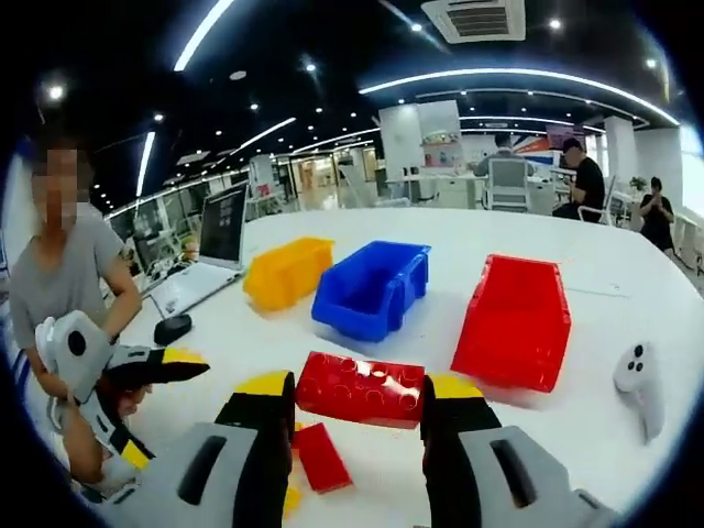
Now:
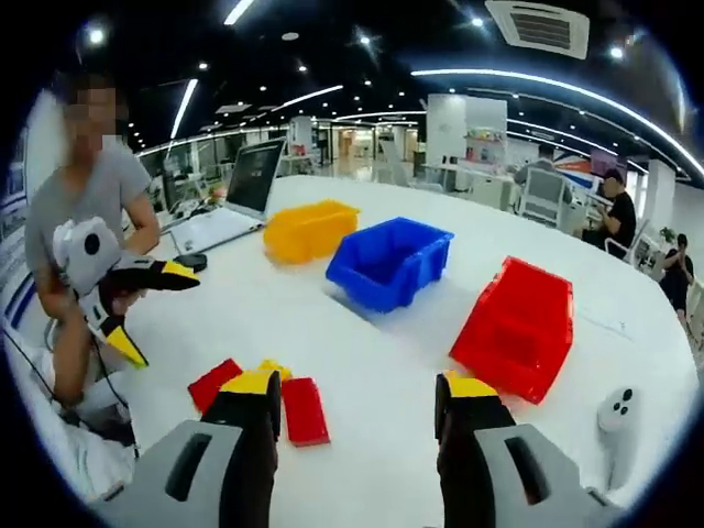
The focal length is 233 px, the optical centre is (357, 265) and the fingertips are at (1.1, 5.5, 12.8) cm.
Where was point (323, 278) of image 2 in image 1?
[310, 320]
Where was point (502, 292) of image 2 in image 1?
[490, 292]
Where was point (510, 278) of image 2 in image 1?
[496, 276]
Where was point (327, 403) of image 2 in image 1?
[340, 447]
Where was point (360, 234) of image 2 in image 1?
[339, 267]
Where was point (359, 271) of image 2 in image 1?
[344, 305]
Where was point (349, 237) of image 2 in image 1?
[328, 271]
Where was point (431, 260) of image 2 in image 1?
[414, 277]
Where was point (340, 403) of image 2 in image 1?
[353, 445]
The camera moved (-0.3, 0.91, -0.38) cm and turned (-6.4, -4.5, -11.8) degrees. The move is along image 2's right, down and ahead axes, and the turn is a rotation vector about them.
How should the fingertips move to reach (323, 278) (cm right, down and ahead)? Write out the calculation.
Match in image 1: (310, 320)
Lens distortion: small
With the camera's turn undone = (310, 320) rotated by (6.4, 4.5, 11.8) degrees = (322, 284)
Shift in y = 284 - 278 = 6 px, too small to triangulate
Depth: about 37.1 cm
Right of the camera = (x - centre x) * depth / focal length = (323 - 357) * 37.1 / 233 = -5.4 cm
Down from the camera = (y - centre y) * depth / focal length = (278 - 265) * 37.1 / 233 = 2.1 cm
Offset = (right, down, depth) - fingertips = (-5.4, 2.1, 37.1) - (1.1, 5.5, 12.8) = (-6.5, -3.4, 24.3) cm
Between the fingers? no
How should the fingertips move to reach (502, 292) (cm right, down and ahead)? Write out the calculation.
Match in image 1: (490, 292)
Lens distortion: too large to triangulate
Depth: about 27.8 cm
Right of the camera: about 20.3 cm
Down from the camera: about 3.7 cm
Offset = (right, down, depth) - fingertips = (20.3, 3.7, 27.8) - (1.1, 5.5, 12.8) = (19.2, -1.8, 15.0) cm
Between the fingers? no
